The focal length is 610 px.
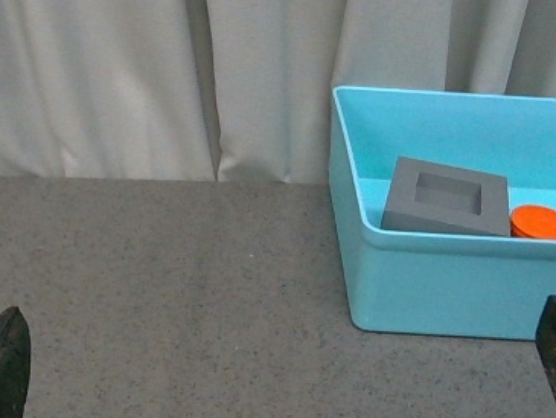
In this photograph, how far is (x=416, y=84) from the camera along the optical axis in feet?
2.00

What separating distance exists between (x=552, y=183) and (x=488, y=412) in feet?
1.10

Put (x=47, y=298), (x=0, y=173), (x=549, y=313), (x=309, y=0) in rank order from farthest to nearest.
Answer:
1. (x=0, y=173)
2. (x=309, y=0)
3. (x=47, y=298)
4. (x=549, y=313)

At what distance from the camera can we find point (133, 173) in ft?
2.09

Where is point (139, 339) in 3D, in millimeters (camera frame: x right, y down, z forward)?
(-104, 98, 448)

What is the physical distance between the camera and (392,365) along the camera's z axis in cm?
45.0

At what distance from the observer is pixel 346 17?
55.4cm

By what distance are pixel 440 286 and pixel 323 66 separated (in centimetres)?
26.1

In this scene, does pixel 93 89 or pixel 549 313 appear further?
pixel 93 89

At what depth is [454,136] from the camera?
63.9cm

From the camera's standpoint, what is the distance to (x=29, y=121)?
602 millimetres

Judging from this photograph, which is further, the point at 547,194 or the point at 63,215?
the point at 547,194

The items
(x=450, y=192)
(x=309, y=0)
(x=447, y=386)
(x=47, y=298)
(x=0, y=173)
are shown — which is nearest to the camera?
(x=447, y=386)

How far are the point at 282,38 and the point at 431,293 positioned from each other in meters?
0.27

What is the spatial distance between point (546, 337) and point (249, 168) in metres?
0.54

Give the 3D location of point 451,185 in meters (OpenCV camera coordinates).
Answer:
(0.142, -0.020, 0.518)

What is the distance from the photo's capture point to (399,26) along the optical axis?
1.860ft

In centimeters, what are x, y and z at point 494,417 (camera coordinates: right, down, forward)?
(14.3, 13.9, 41.9)

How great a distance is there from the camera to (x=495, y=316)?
1.519 ft

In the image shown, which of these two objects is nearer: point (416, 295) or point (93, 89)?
point (416, 295)

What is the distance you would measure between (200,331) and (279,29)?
0.909ft

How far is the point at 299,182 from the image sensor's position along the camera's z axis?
0.66 metres

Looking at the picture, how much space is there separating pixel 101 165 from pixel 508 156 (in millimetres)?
425
